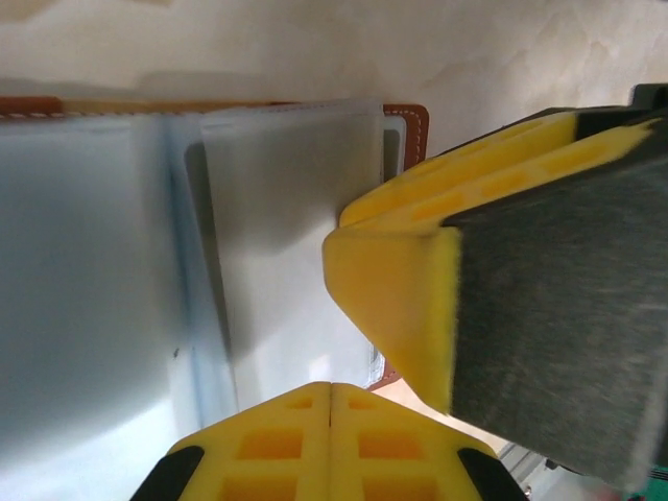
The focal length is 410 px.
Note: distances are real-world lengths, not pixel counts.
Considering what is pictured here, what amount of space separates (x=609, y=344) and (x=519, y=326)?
13 mm

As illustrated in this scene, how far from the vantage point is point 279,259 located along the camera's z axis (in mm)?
110

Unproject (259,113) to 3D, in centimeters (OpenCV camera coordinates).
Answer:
(-1.6, -3.3, 9.6)

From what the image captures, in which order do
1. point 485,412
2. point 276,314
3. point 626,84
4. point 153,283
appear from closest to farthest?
point 485,412 < point 153,283 < point 276,314 < point 626,84

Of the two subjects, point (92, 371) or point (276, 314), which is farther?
point (276, 314)

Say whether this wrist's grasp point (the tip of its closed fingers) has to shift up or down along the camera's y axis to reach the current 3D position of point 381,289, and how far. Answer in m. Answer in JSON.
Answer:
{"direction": "up", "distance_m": 0.028}

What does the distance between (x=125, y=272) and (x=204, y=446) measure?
0.143 ft

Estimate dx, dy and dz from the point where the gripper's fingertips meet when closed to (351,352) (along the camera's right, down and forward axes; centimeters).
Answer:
(0.7, -0.1, 4.7)

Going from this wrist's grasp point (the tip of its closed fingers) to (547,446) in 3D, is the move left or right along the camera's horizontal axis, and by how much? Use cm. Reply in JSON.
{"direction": "right", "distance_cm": 3.7}

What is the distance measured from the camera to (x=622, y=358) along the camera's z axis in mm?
61

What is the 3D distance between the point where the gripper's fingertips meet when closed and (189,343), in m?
0.039

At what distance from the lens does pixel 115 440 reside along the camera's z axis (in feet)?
0.326

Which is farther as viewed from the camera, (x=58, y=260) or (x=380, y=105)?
(x=380, y=105)

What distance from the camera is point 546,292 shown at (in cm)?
6.1

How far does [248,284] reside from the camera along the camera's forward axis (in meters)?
0.106

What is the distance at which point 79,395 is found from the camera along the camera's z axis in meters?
0.091

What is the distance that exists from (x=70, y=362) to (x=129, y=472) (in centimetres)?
3.7

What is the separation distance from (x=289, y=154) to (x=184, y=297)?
0.143ft

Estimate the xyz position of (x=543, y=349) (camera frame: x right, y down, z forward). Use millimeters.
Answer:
(34, 15, 64)

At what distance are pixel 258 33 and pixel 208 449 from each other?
8.8 cm

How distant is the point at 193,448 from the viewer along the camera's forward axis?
63 millimetres

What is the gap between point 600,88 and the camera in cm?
20.1

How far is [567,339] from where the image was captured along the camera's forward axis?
0.062m

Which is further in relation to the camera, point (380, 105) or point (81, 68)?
point (380, 105)

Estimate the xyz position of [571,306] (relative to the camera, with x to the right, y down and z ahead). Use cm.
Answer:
(3.6, 0.8, 6.0)

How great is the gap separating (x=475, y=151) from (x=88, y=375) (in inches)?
4.29

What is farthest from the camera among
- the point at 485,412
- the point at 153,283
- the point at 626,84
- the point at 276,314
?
the point at 626,84
